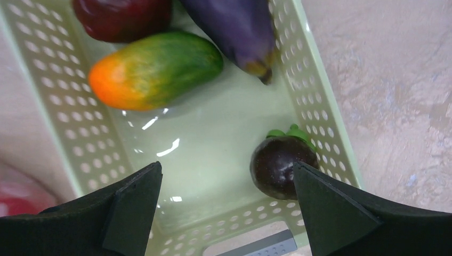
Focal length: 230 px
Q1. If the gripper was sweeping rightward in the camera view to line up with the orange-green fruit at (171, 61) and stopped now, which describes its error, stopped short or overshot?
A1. overshot

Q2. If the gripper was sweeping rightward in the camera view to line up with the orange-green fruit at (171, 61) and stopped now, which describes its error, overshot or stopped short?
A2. overshot

